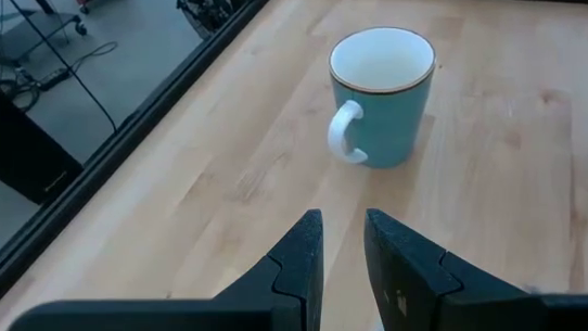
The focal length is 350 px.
What's the camera's distance to the surface at (56, 35)?
A) 4.37 m
B) 1.76 m
C) 2.78 m
D) 1.12 m
Answer:
C
Please tell me whether the surface at (212, 240) or the surface at (12, 12) is farther from the camera.
A) the surface at (212, 240)
B) the surface at (12, 12)
Answer:
B
Tell me which of the surface at (531, 162) and the surface at (291, 63) sits nearer to the lens.
A) the surface at (531, 162)
B) the surface at (291, 63)
Answer:
A
How far does the surface at (160, 7) lie from the point of view of this shot?
A) 2.80 m
B) 4.52 m
Answer:
A
Guess how far the surface at (161, 30) is from the lens.
A) 0.85 m
B) 1.23 m
C) 1.77 m
D) 2.56 m
Answer:
D
Tell me how far it is between the surface at (161, 30) and the surface at (531, 162).
A) 2.71 m
B) 4.28 m
Answer:
A
